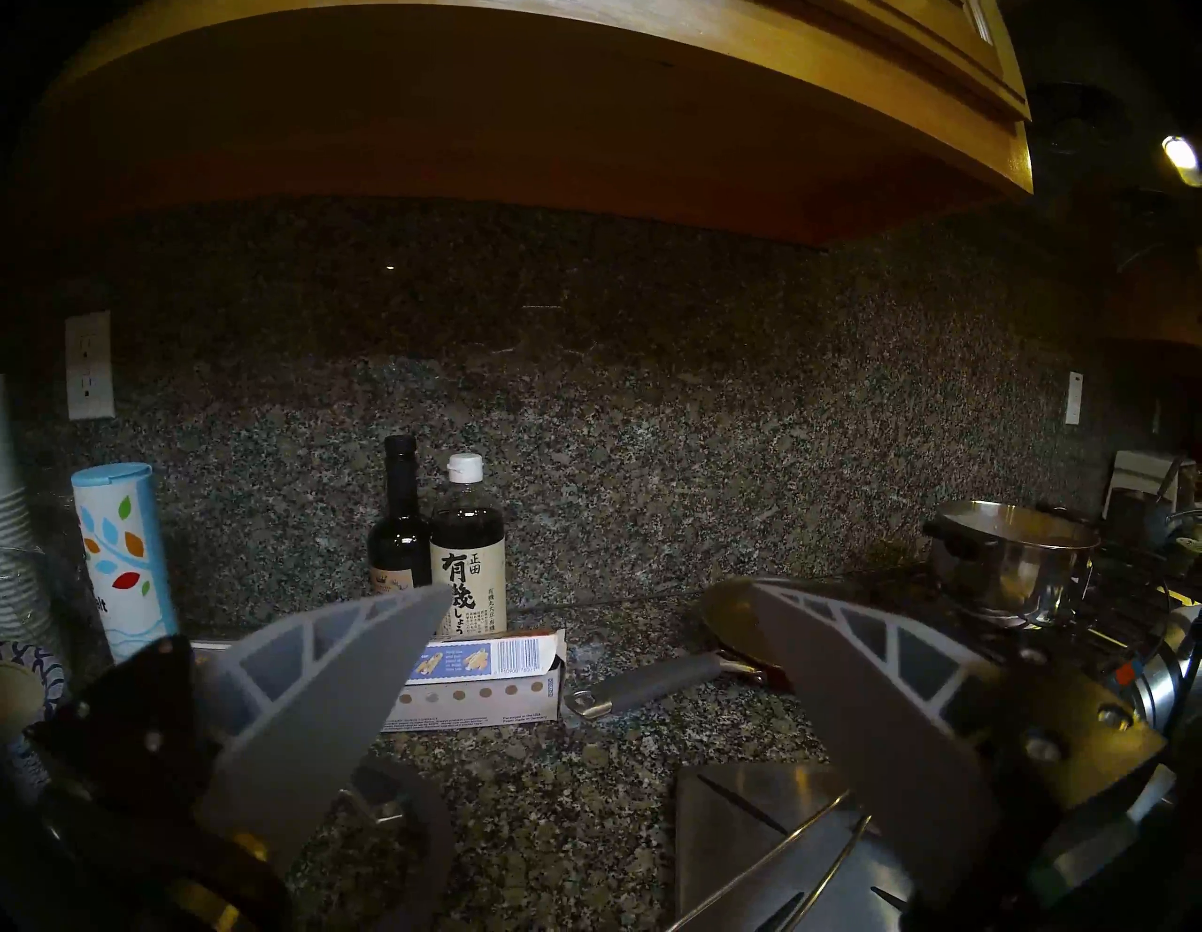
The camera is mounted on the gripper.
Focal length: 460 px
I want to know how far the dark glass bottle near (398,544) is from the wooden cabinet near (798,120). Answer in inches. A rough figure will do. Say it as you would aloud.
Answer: Nineteen inches
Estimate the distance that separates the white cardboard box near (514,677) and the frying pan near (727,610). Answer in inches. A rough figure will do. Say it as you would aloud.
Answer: Ten inches
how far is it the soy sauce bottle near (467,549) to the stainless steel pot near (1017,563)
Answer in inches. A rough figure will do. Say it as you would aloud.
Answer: Twenty-two inches
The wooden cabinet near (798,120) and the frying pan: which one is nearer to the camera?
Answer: The wooden cabinet
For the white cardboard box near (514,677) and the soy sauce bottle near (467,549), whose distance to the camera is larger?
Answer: The soy sauce bottle
